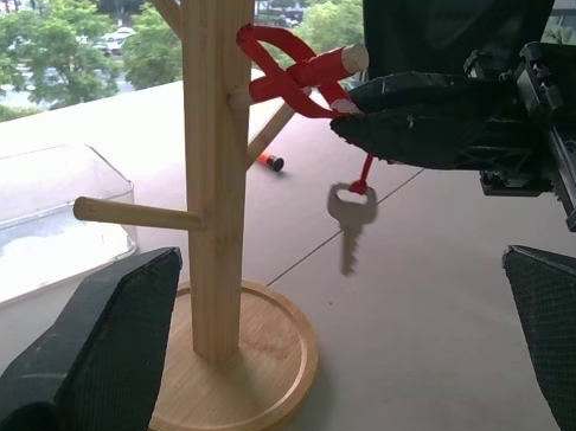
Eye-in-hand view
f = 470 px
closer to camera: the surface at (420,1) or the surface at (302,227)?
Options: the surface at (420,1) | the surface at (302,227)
the surface at (302,227)
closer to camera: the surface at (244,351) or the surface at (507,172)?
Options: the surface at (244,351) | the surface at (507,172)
the surface at (507,172)
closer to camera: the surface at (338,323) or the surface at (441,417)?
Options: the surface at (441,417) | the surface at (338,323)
the surface at (441,417)
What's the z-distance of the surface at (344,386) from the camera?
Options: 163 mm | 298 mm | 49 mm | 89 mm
298 mm
